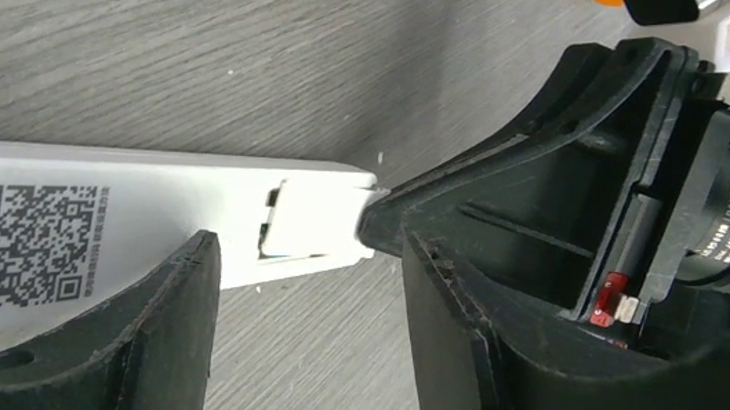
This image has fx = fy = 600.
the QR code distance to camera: 11.9 cm.
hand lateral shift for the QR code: Left: 5.7 cm.
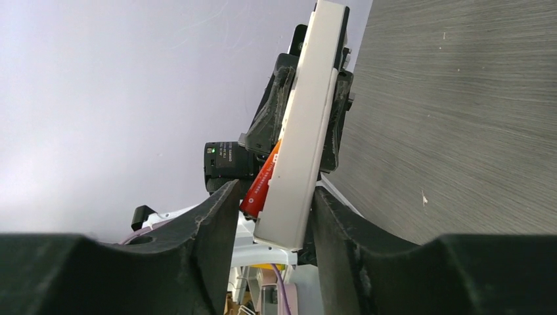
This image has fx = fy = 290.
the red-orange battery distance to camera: 13.3 cm.
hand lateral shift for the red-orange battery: Left: 1.0 cm.
